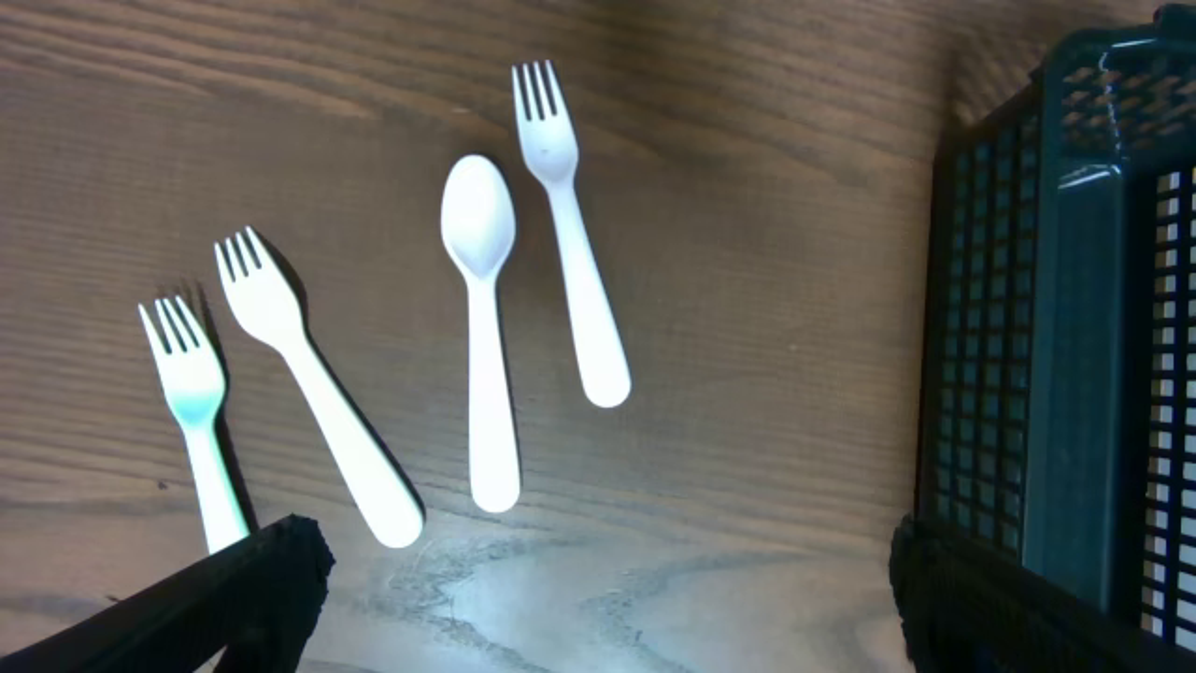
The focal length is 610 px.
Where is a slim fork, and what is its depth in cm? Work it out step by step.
Pixel: (542, 114)
Opposite edges: (528, 64), (614, 405)
Apparent span = √((614 - 528)² + (405 - 64)²) = 352 px
Actual span ≈ 16.5 cm
Distance from the camera = focal length · actual span / apparent span = 610 · 16.5 / 352 = 28.6 cm
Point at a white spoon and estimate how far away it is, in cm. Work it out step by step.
Pixel: (475, 206)
Opposite edges: (476, 155), (484, 509)
Apparent span = √((484 - 476)² + (509 - 155)²) = 354 px
Actual span ≈ 16.1 cm
Distance from the camera = focal length · actual span / apparent span = 610 · 16.1 / 354 = 27.7 cm
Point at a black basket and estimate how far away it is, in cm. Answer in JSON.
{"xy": [1028, 243], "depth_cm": 22.7}
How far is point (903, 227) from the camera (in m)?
0.30
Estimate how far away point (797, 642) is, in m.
0.29
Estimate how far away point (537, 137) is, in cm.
28.1
